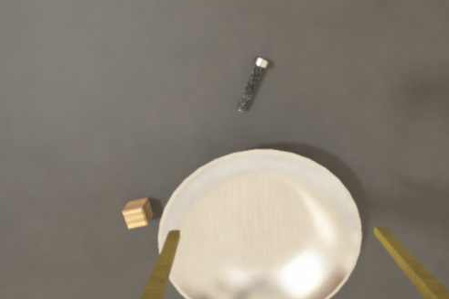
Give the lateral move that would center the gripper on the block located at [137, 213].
Something like 0.111 m left.
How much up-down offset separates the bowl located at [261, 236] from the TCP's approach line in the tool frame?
0.078 m down relative to the gripper axis.
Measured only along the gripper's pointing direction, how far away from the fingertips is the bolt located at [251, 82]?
About 0.093 m, forward only.
